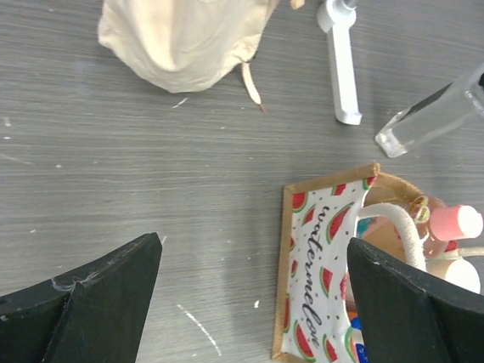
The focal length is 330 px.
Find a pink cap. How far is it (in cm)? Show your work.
Position in the image: (460, 221)
Edge pixels: (454, 206), (458, 239)
Span in the image = √((458 − 454)² + (239 − 206)²) = 33 px
Actual span ≈ 2.8 cm
Distance from the camera = focal length × actual span ÷ span in the image = 330 × 2.8 ÷ 33 = 28.0 cm
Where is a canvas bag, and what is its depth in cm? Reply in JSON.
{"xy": [317, 348], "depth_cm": 33.6}
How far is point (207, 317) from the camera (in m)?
0.389
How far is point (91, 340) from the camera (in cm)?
8.8
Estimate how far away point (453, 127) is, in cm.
42.3
